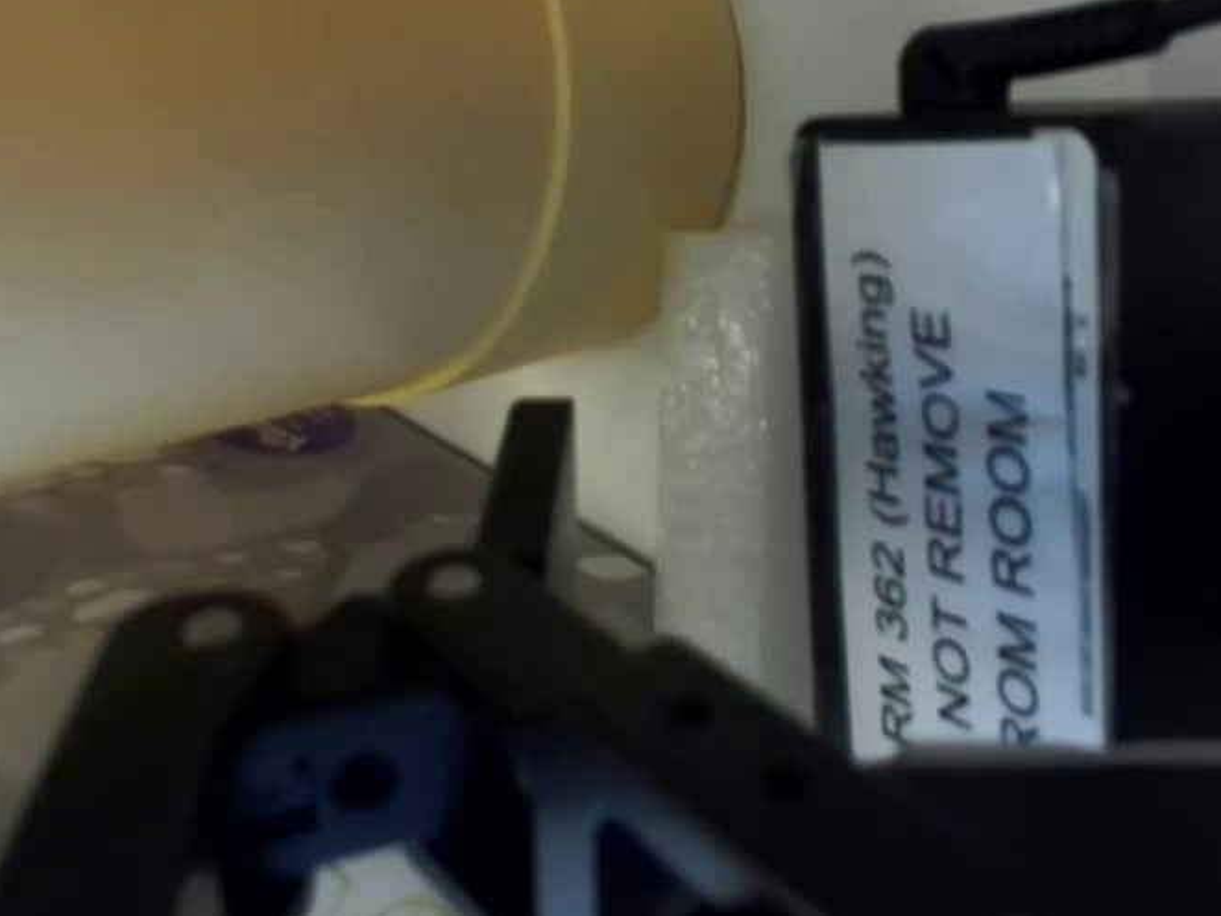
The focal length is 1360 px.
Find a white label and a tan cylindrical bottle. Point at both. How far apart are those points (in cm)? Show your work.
White label: pixel (954, 215), depth ≈ 13.3 cm
Tan cylindrical bottle: pixel (117, 95), depth ≈ 12.6 cm
Difference in the image plane ≈ 8.0 cm
Depth difference = 13.3 - 12.6 = 0.7 cm
Distance = sqrt(difference in the image plane^2 + depth difference^2) = sqrt(8.0^2 + 0.7^2) = 8.0 cm
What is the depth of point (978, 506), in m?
0.136
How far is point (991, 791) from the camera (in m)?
0.092
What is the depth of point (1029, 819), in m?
0.090
